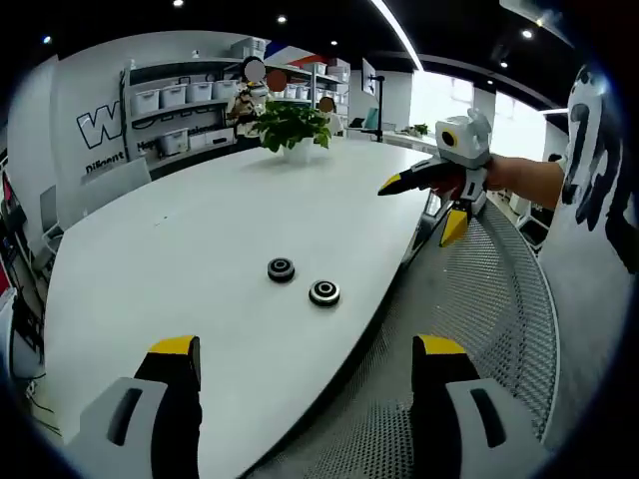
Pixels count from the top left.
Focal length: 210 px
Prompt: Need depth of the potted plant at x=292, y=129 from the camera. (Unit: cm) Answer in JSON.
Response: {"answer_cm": 81.3}

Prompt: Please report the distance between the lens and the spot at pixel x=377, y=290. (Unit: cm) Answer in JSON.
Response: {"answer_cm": 31.7}

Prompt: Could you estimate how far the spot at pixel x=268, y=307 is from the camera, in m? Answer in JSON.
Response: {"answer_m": 0.285}

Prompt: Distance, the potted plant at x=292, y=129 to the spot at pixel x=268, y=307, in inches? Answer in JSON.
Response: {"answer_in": 31.0}

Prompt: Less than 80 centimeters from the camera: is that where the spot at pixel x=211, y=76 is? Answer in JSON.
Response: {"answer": false}

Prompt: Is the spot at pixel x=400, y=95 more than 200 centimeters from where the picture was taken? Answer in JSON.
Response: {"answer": true}

